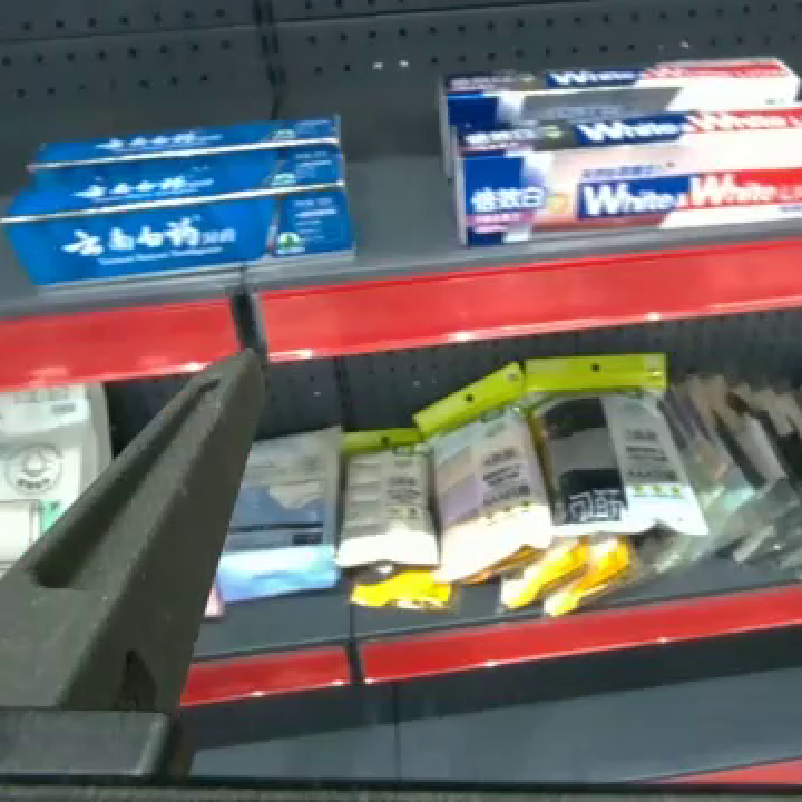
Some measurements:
the blue box near (123,219) end-to-end length: 177 mm
true width of the blue box near (123,219): 65 mm
estimated depth of the blue box near (123,219): 394 mm
